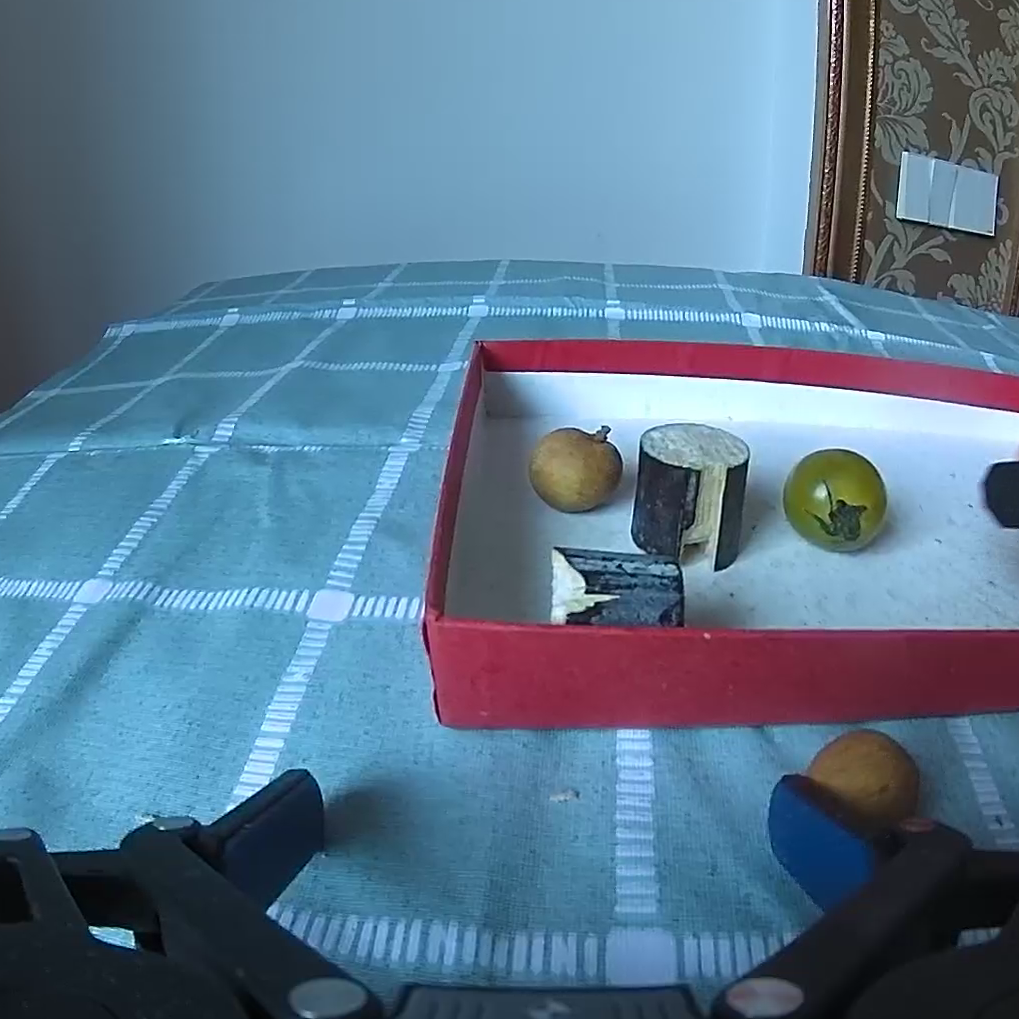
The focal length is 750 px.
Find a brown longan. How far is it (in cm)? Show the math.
Position in the image: (574, 467)
Endpoints: (574, 427), (577, 513)
Apparent size = √((577 − 574)² + (513 − 427)²) = 86 px
True size ≈ 2.9 cm
Depth = focal length × true size / apparent size = 750 × 2.9 / 86 = 25.3 cm
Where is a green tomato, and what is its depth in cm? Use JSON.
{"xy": [835, 499], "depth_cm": 21.8}
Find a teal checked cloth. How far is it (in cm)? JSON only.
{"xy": [168, 569], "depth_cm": 23.3}
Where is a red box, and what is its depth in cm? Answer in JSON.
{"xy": [770, 675], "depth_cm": 16.3}
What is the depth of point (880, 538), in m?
0.246
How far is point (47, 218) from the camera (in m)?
0.628
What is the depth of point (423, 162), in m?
0.711
